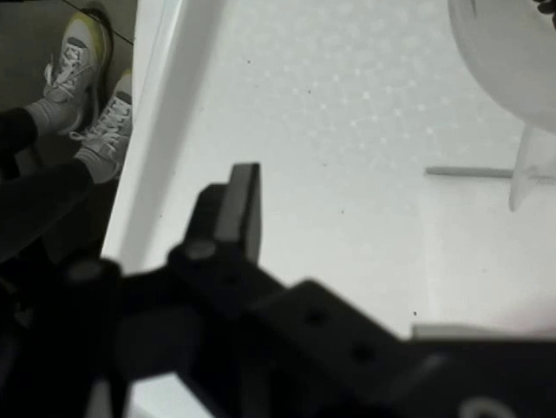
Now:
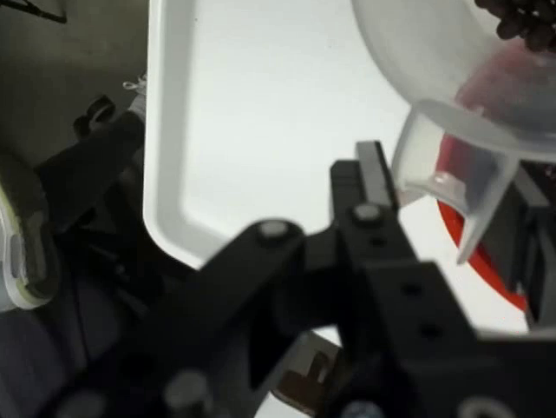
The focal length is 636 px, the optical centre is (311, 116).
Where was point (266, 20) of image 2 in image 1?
hidden
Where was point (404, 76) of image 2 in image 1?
moved
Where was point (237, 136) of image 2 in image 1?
hidden
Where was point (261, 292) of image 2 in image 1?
on the gripper
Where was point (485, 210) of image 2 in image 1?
on the gripper
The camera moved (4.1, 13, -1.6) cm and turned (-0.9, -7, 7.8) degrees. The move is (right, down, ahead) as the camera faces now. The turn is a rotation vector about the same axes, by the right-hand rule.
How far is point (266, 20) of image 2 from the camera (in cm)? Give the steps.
Same point in image 1: hidden, so can't triangulate
Depth ≈ 39.9 cm
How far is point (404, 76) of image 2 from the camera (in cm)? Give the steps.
Same point in image 1: it moved, so can't triangulate
Depth ≈ 15.3 cm
